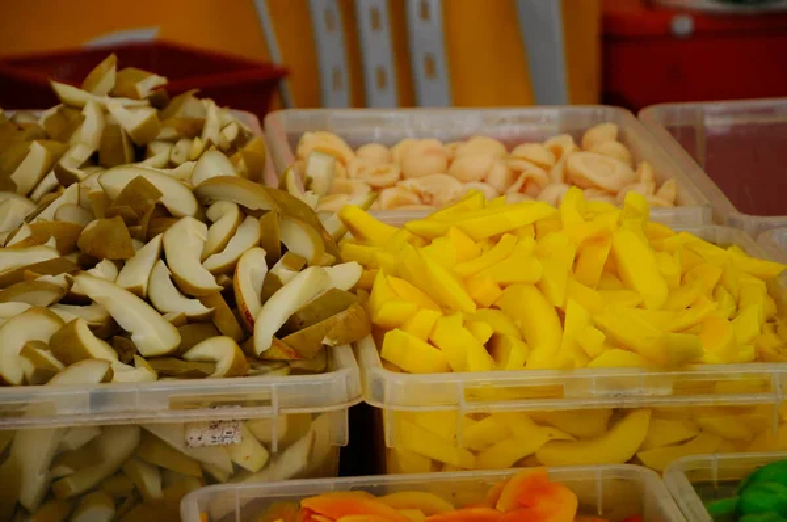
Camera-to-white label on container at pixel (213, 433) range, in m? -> 1.20
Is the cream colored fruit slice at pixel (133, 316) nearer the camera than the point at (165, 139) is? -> yes
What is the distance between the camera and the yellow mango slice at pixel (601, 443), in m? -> 1.25
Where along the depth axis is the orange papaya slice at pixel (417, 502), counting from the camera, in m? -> 1.19
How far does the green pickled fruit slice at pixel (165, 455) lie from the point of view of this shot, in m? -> 1.20
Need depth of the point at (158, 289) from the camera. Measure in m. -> 1.28
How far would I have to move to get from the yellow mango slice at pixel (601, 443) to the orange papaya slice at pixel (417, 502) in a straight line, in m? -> 0.15
